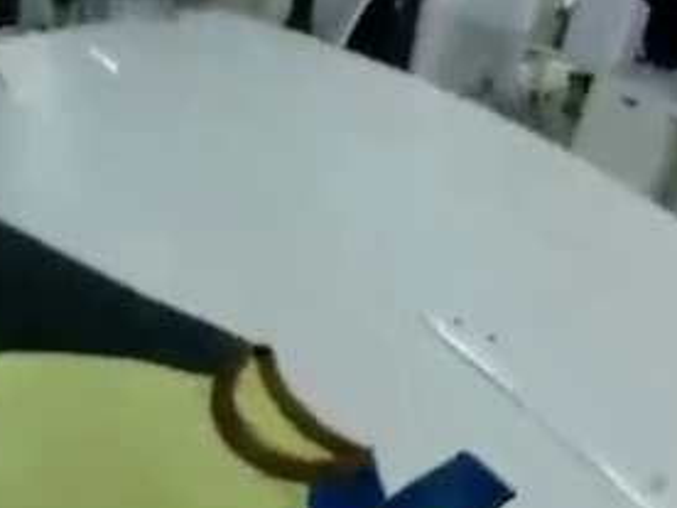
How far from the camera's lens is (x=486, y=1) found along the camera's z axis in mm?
2404

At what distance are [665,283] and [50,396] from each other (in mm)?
697

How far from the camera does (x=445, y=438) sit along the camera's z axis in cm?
35.8

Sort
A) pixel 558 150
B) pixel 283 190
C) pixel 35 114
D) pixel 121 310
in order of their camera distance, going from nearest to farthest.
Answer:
pixel 121 310, pixel 283 190, pixel 35 114, pixel 558 150

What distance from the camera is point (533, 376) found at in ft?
1.377

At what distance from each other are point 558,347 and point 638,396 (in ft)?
0.305

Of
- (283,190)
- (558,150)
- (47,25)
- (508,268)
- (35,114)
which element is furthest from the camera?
(47,25)

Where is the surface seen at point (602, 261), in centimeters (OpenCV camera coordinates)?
(33.5, 0.3, 60.5)

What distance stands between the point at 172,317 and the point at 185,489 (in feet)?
0.547

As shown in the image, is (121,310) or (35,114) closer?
(121,310)

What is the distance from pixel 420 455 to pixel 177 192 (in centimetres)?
42.3

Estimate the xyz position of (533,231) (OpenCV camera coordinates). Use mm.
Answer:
(250, -32, 638)

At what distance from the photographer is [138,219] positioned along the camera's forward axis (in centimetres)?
55.1

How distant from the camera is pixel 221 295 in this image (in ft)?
1.517

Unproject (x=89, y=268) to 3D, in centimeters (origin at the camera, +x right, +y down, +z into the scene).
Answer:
(-24.5, 0.9, 47.0)

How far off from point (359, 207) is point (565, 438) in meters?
0.362

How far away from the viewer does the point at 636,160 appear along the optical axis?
1970 mm

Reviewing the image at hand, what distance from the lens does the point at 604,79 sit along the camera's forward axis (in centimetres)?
197.5

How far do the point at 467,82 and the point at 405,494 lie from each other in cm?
306.4

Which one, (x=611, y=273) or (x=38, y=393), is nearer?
(x=38, y=393)

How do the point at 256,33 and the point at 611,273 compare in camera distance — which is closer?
the point at 611,273

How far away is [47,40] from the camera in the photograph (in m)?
1.338

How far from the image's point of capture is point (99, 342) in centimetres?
39.4
